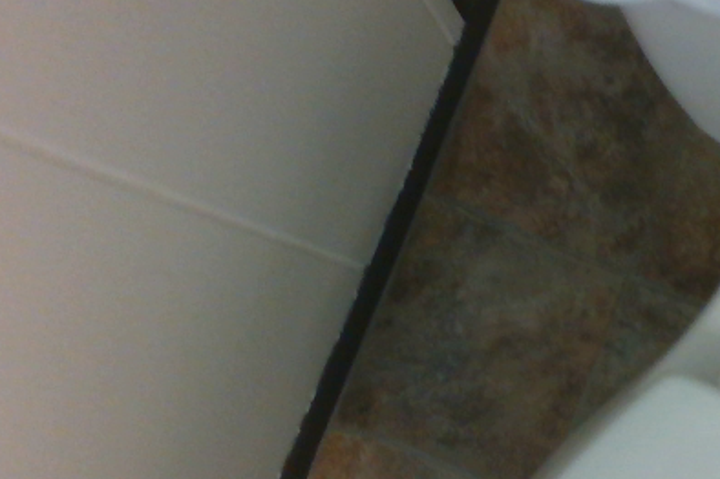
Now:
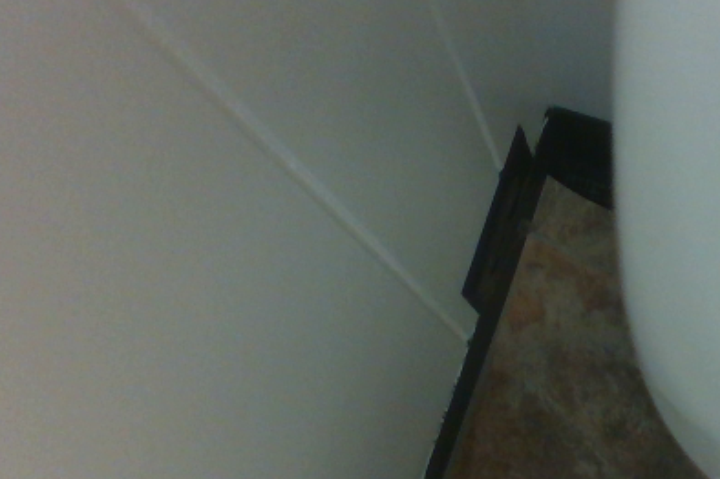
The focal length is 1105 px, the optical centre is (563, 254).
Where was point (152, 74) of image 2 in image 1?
out of view
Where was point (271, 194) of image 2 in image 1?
out of view
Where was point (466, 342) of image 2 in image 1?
[452, 47]
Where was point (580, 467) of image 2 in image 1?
[554, 181]
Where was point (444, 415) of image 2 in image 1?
[431, 112]
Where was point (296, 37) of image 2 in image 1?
out of view
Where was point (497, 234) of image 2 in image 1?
out of view
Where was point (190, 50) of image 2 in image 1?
out of view
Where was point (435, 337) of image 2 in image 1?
[421, 24]
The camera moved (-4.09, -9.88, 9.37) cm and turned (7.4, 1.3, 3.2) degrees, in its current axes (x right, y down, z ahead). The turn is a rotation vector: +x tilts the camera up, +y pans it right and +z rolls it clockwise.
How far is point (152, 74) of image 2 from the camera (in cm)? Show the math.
In image 1: out of view, so can't triangulate
Depth ≈ 29.2 cm
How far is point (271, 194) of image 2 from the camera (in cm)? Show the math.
In image 1: out of view, so can't triangulate
Depth ≈ 38.0 cm
